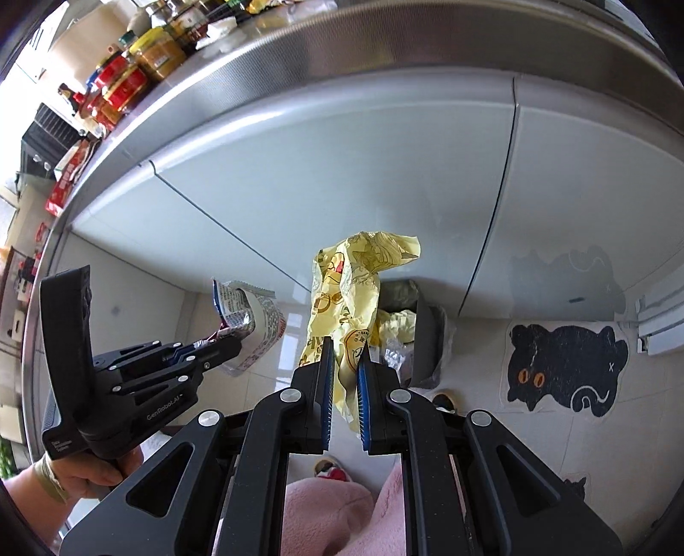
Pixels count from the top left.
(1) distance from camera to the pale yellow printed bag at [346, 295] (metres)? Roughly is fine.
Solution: About 0.14 meters
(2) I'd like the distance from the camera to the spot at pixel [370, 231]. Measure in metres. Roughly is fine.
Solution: About 0.33 meters
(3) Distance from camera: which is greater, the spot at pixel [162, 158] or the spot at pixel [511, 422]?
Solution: The spot at pixel [511, 422]
